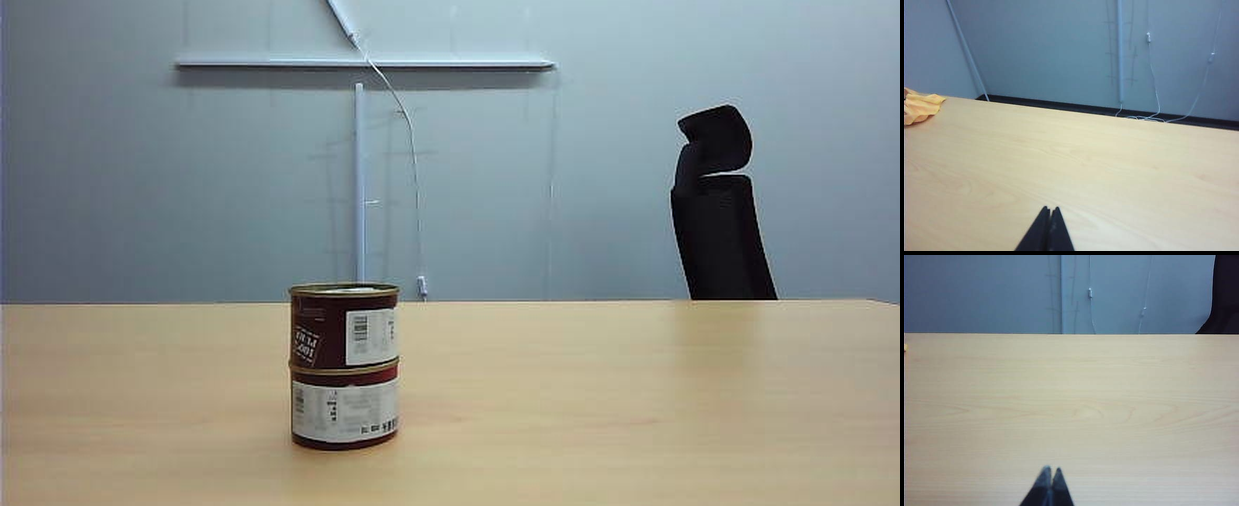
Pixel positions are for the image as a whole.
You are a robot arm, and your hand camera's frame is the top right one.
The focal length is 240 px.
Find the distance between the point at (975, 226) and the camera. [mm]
Roughly 483 millimetres.
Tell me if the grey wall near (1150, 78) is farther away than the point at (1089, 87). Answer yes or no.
No.
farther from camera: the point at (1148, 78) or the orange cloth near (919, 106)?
The point at (1148, 78).
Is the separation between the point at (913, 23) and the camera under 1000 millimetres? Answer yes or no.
No.
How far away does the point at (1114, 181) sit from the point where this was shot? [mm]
Roughly 534 millimetres.
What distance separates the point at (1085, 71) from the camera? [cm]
Roughly 232.8 centimetres.
